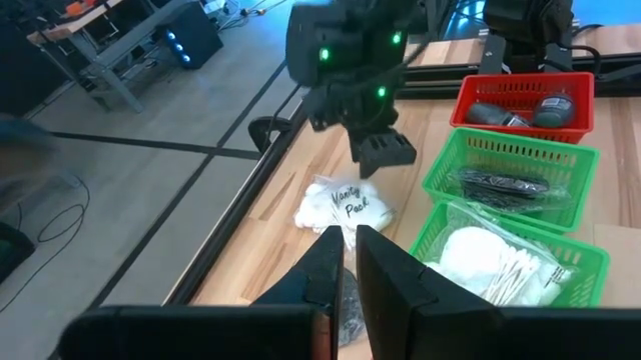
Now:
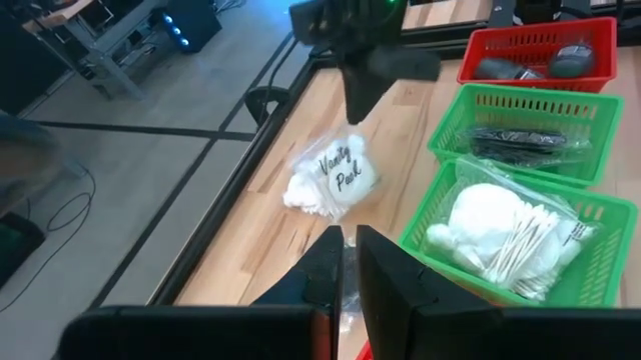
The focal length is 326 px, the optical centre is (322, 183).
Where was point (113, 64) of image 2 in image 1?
[114, 77]
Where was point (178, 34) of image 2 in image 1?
[180, 50]
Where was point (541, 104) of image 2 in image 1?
[526, 150]
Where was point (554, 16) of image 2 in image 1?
[538, 67]
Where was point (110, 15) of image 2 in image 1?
[115, 30]
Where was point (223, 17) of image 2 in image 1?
[225, 35]
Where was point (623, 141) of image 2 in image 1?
[600, 187]
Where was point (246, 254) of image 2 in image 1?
[247, 281]
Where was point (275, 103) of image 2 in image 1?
[277, 132]
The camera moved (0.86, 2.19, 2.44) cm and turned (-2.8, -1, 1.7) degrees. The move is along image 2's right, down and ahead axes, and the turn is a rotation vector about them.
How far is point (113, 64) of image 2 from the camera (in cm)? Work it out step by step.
Match in image 1: (114, 77)
Lens distortion: small
Corrected for the turn = (114, 77) rotated by (2.8, 1, -1.7) degrees = (115, 67)
Parallax in y = 67 − 64 = 3 px, too small to triangulate
Depth by eye ≈ 291.5 cm
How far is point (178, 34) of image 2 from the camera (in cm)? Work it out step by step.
Match in image 1: (180, 50)
Lens distortion: small
Corrected for the turn = (180, 50) rotated by (2.8, 1, -1.7) degrees = (180, 36)
Parallax in x = 180 − 178 = 2 px, too small to triangulate
Depth by eye ≈ 320.9 cm
